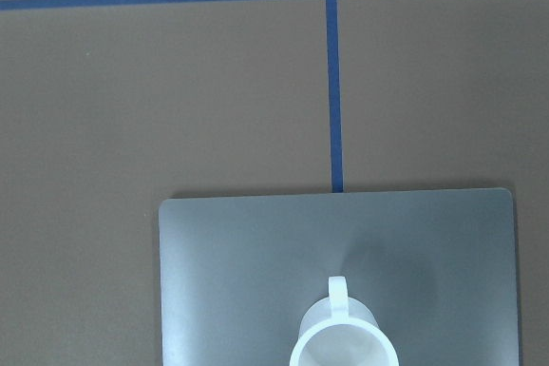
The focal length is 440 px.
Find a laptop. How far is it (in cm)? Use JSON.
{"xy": [238, 273], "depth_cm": 38.5}
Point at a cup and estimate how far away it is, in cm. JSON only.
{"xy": [342, 344], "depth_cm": 35.3}
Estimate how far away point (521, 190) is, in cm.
38.9
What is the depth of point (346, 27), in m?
0.396
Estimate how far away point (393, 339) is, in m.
0.376
